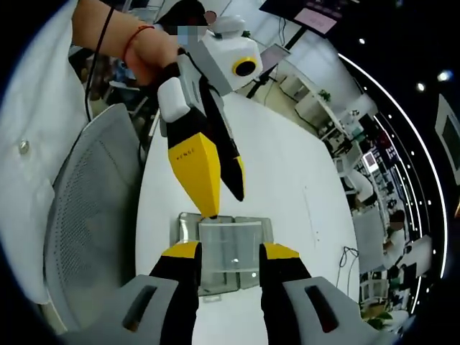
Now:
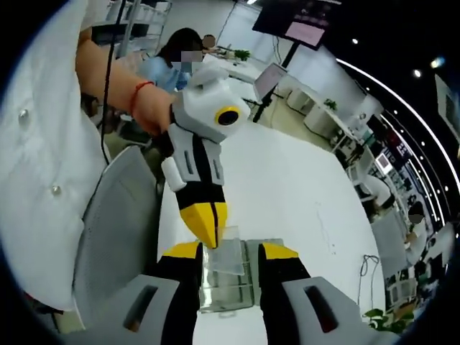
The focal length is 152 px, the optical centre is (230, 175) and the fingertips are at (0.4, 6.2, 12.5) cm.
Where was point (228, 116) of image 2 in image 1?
[246, 67]
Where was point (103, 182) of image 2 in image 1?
[82, 141]
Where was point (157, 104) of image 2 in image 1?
[163, 43]
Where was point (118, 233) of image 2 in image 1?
[94, 203]
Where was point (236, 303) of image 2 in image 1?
[221, 286]
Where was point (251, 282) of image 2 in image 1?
[237, 264]
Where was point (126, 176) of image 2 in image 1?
[109, 136]
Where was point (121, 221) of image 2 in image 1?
[99, 189]
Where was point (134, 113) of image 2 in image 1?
[128, 54]
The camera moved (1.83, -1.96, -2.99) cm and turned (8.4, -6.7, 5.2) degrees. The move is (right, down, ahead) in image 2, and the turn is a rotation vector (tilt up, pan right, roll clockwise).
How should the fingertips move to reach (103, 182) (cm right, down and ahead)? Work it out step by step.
Match in image 1: (82, 141)
Lens distortion: too large to triangulate
Estimated depth ≈ 19.0 cm
Right of the camera ≈ -21.3 cm
Down from the camera ≈ 1.1 cm
From the fingertips = (right, down, depth) - fingertips = (-21.3, 1.1, 19.0) - (0.4, 6.2, 12.5) = (-21.7, -5.1, 6.5) cm
Between the fingers? no
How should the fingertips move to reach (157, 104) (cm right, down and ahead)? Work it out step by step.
Match in image 1: (163, 43)
Lens distortion: too large to triangulate
Estimated depth ≈ 15.9 cm
Right of the camera ≈ -9.1 cm
Down from the camera ≈ -8.9 cm
From the fingertips = (right, down, depth) - fingertips = (-9.1, -8.9, 15.9) - (0.4, 6.2, 12.5) = (-9.5, -15.1, 3.4) cm
Between the fingers? no
